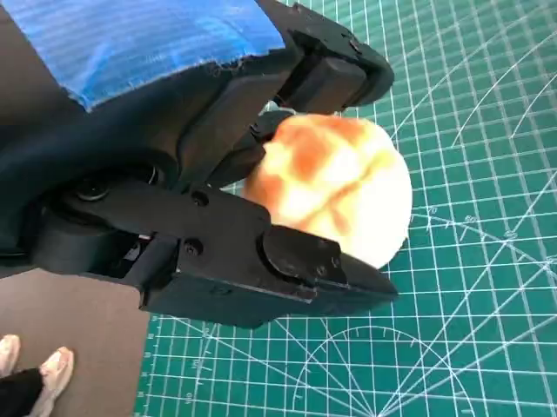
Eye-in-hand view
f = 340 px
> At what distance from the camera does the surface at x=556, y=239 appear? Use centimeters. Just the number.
13.1
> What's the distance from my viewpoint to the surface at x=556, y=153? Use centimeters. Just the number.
14.2
